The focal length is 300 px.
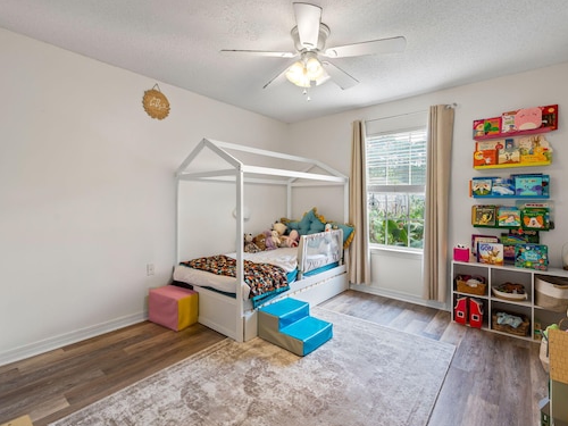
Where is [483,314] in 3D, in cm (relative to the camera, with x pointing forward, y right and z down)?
(307, 196, 99)

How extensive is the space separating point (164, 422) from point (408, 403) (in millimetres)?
1463

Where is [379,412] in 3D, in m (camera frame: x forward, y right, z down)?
(1.84, 0.56, 1.18)

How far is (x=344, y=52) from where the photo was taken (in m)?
2.01

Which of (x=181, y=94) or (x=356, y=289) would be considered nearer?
(x=181, y=94)

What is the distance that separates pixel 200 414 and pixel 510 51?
3556mm

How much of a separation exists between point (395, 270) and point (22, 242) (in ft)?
12.7

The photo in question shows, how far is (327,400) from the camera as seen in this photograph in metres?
1.92

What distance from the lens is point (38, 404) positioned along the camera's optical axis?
179 cm

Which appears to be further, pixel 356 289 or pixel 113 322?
pixel 356 289

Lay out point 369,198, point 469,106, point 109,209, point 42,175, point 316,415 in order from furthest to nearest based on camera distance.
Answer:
point 369,198 → point 469,106 → point 109,209 → point 42,175 → point 316,415

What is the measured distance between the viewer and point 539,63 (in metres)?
2.76

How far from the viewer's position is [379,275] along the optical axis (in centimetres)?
400

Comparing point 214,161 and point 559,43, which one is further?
point 214,161

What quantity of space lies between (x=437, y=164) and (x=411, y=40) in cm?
151

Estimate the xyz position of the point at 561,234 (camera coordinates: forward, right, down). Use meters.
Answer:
(2.86, 2.55, 0.19)

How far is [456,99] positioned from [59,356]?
4478 millimetres

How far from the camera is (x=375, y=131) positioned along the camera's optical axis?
3941 millimetres

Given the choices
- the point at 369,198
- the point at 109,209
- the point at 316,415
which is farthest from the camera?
the point at 369,198

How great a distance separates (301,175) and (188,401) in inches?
89.4

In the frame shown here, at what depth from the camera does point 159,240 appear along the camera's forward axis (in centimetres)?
314

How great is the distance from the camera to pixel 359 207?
3997mm

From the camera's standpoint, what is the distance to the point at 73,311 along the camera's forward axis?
253 centimetres
